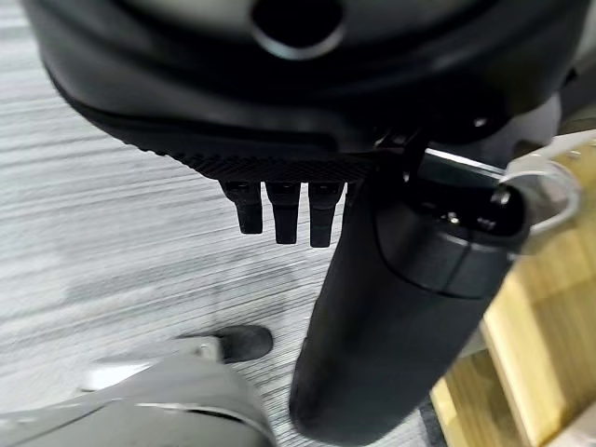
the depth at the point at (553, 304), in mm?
382 millimeters
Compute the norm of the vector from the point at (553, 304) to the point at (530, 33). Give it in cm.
46.9 centimeters
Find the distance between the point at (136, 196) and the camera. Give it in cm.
53.7 centimeters
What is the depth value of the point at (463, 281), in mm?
62 millimeters
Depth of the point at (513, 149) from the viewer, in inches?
2.3 inches
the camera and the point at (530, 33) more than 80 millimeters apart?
No
